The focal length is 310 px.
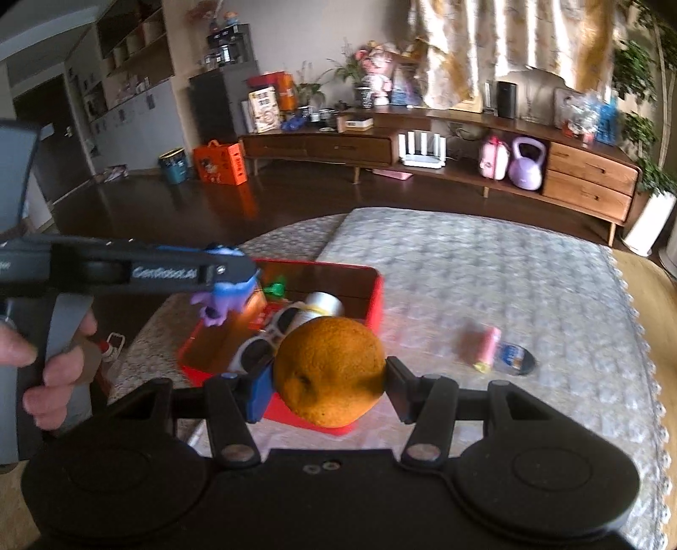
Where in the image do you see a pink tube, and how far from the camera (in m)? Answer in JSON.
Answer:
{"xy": [489, 347], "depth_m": 0.313}

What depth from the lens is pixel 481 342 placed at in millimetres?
339

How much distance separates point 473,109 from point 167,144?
8.677 feet

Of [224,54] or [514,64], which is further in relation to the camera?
[224,54]

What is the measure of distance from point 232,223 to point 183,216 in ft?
1.66

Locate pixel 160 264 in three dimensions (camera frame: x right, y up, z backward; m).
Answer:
(-0.076, 0.011, -0.125)

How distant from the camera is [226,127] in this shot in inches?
80.22

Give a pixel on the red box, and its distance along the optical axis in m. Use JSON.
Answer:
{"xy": [377, 296], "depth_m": 0.335}

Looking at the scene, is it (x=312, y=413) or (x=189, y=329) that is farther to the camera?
(x=189, y=329)

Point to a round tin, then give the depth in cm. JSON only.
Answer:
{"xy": [514, 360], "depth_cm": 29.4}

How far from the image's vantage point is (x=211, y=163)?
2151 mm

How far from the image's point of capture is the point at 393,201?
1.67 metres

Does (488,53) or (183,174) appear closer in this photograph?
(488,53)

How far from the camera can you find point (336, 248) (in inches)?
20.01

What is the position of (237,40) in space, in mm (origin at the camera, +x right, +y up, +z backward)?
(-709, 1859, -1733)

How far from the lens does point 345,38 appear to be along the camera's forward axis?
1533mm

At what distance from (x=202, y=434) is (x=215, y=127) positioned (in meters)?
2.40

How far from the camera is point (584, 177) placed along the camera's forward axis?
107.3 cm

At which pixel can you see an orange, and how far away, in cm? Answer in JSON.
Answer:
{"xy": [330, 372], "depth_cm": 11.0}

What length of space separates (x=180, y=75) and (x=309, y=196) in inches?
68.19

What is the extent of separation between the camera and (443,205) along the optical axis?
5.216 feet
